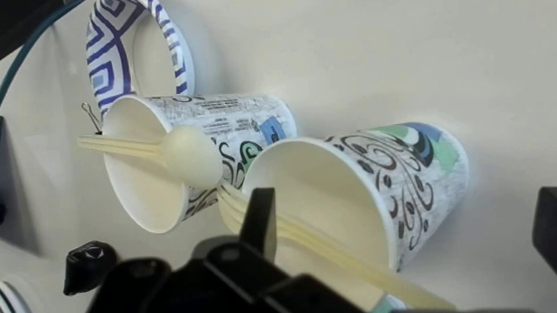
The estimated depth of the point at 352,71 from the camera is 32.5 cm.
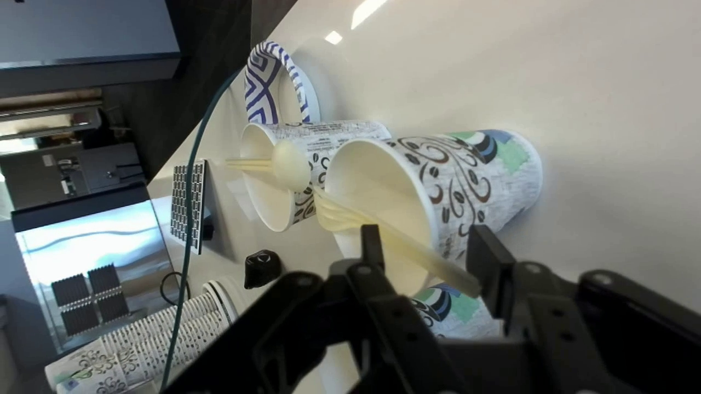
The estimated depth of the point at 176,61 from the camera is 379.7 cm.
